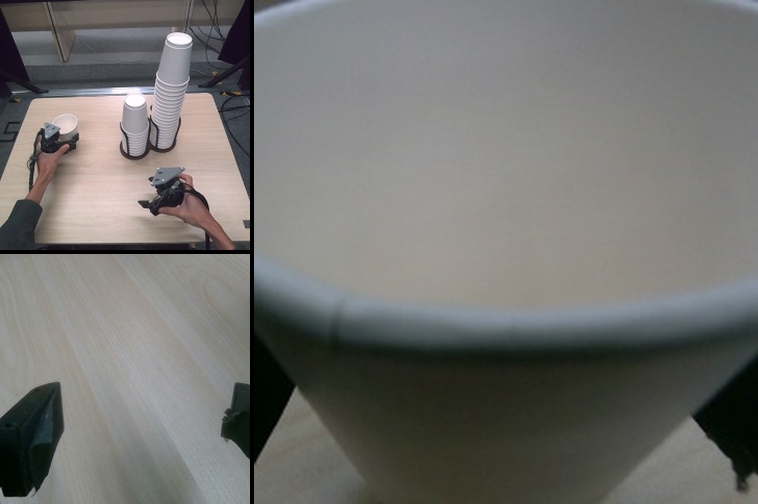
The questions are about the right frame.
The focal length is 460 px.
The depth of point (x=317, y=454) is 123 mm.
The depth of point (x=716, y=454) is 138 mm.
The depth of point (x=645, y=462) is 134 mm.
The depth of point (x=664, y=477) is 131 mm.
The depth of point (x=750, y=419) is 77 mm.
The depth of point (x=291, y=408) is 133 mm.
